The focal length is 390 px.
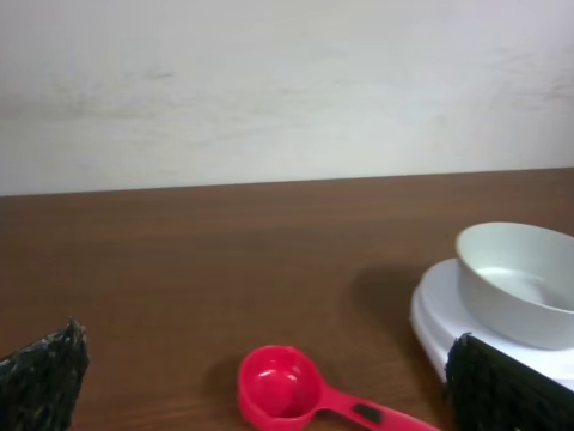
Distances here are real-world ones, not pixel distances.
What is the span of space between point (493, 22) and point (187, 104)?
1.565 ft

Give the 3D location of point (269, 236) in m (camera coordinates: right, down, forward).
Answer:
(-0.022, 0.026, 0.488)

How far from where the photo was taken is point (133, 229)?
0.490 m

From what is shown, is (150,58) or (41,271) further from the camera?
(150,58)

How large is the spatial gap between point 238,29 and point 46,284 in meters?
0.398

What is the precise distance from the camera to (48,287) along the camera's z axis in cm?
38.4

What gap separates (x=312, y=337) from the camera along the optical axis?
34.1cm

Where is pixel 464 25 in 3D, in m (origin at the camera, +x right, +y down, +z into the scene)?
(0.266, -0.284, 0.588)

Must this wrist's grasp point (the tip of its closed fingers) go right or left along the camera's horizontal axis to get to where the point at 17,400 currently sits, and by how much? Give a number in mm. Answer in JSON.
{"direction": "left", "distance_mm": 45}

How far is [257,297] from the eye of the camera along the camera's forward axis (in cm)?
38.5

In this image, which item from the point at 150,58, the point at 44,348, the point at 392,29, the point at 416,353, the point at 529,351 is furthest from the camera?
the point at 392,29

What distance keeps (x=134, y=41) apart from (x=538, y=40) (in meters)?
0.612

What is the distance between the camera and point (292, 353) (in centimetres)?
28.8

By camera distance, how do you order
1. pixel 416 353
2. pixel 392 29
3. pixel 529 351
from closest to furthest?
pixel 529 351, pixel 416 353, pixel 392 29

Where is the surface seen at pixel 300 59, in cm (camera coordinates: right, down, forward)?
(1.9, -22.6, 56.2)

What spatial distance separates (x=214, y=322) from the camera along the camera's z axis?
1.155ft

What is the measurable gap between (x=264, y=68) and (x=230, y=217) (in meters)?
0.220

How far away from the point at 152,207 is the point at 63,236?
4.72 inches

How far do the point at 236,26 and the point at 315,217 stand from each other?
0.281 m

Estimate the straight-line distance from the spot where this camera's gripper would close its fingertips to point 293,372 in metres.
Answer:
0.210

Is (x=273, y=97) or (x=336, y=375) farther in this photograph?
(x=273, y=97)

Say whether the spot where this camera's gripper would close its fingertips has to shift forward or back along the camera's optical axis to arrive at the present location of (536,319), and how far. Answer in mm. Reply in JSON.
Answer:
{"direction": "forward", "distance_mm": 171}

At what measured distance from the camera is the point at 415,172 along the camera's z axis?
2.253 ft

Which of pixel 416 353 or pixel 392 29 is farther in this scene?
pixel 392 29

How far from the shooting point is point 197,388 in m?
0.290

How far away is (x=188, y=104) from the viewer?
55.9 centimetres

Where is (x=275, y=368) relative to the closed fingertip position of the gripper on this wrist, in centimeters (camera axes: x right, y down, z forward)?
(-0.4, 8.0, 19.5)
